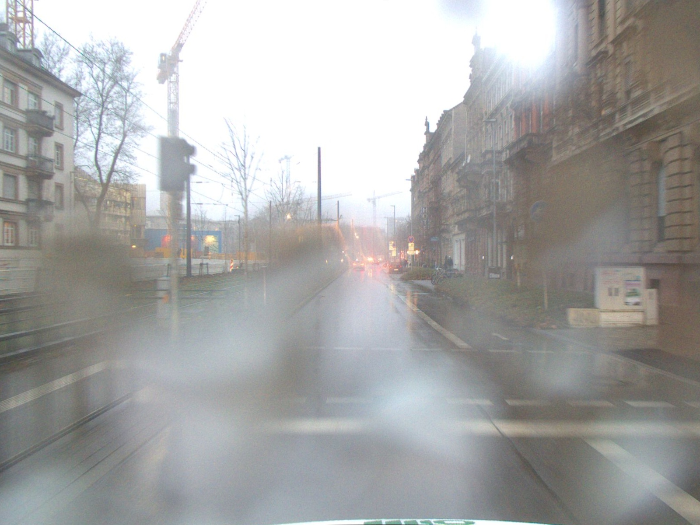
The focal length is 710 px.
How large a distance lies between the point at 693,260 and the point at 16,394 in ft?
71.8

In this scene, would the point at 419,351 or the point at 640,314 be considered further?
the point at 419,351

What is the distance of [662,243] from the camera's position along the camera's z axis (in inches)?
1000

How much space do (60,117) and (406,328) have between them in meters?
34.3

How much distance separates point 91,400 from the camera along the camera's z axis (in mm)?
6253

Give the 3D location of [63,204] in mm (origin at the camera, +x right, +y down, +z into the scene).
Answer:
(-23591, -4529, 59405)

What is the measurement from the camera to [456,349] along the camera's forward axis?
12.7 m

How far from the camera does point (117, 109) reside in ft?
216

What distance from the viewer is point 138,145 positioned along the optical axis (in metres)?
68.1

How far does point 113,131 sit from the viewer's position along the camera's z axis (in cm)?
6485

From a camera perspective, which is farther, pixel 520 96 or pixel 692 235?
pixel 692 235

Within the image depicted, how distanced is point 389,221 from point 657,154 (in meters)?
40.8

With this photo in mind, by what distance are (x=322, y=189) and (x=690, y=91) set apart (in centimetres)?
3575

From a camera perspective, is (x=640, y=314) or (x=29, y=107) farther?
(x=29, y=107)

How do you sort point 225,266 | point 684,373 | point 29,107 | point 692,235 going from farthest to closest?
point 225,266, point 29,107, point 692,235, point 684,373

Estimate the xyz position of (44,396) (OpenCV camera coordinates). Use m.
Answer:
(-2.27, 0.95, 5.37)

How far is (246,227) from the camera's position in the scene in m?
19.8

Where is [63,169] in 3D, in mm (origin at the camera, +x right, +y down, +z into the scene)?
(-23706, -7383, 59662)

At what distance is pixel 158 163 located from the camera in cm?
1007

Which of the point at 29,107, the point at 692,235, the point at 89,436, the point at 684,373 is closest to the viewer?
the point at 89,436

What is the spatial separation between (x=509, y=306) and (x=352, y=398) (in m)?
14.2

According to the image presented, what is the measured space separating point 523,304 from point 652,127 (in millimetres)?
9594

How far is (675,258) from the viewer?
915 inches
